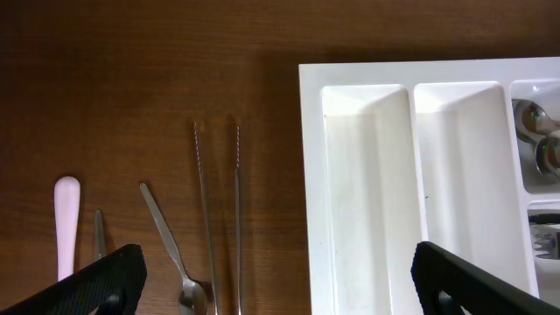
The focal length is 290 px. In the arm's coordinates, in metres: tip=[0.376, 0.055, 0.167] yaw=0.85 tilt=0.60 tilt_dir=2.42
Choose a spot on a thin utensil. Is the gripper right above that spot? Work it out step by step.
Thin utensil: at (197, 140)
Going straight down, the gripper lands at: (279, 220)
Gap right in the picture ~ -0.081 m
Gap up in the picture ~ 0.075 m
Picture right, in the arm's axes = (cos(yaw), sin(yaw)) = (cos(0.85), sin(0.85)) = (0.660, 0.751)
Picture up, in the arm's axes = (-sin(yaw), cos(yaw)) = (-0.751, 0.660)
Move = gap right * picture right + gap up * picture up = -0.081 * (0.660, 0.751) + 0.075 * (-0.751, 0.660) = (-0.110, -0.011) m
New position = tip + move = (0.376, 0.055) + (-0.110, -0.011) = (0.266, 0.044) m
Distance to move = sqrt((-0.110)**2 + (-0.011)**2) = 0.111 m
Lined up (within 0.02 m)? 0.111 >= 0.02, so no
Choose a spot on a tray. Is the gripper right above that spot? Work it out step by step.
Tray: at (380, 145)
Going straight down, the gripper lands at: (279, 220)
Gap right in the picture ~ 0.098 m
Gap up in the picture ~ 0.072 m
Picture right, in the arm's axes = (cos(yaw), sin(yaw)) = (cos(0.85), sin(0.85)) = (0.660, 0.751)
Picture up, in the arm's axes = (-sin(yaw), cos(yaw)) = (-0.751, 0.660)
Move = gap right * picture right + gap up * picture up = 0.098 * (0.660, 0.751) + 0.072 * (-0.751, 0.660) = (0.011, 0.121) m
New position = tip + move = (0.376, 0.055) + (0.011, 0.121) = (0.387, 0.176) m
Distance to move = sqrt(0.011**2 + 0.121**2) = 0.121 m
Lined up (within 0.02 m)? 0.121 >= 0.02, so no
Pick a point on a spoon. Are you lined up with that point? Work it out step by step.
Spoon: at (535, 125)
Going straight down, the gripper lands at: (279, 220)
Gap right in the picture ~ 0.238 m
Gap up in the picture ~ 0.090 m
Picture right, in the arm's axes = (cos(yaw), sin(yaw)) = (cos(0.85), sin(0.85)) = (0.660, 0.751)
Picture up, in the arm's axes = (-sin(yaw), cos(yaw)) = (-0.751, 0.660)
Move = gap right * picture right + gap up * picture up = 0.238 * (0.660, 0.751) + 0.090 * (-0.751, 0.660) = (0.089, 0.238) m
New position = tip + move = (0.376, 0.055) + (0.089, 0.238) = (0.465, 0.293) m
Distance to move = sqrt(0.089**2 + 0.238**2) = 0.254 m
Lined up (within 0.02 m)? 0.254 >= 0.02, so no
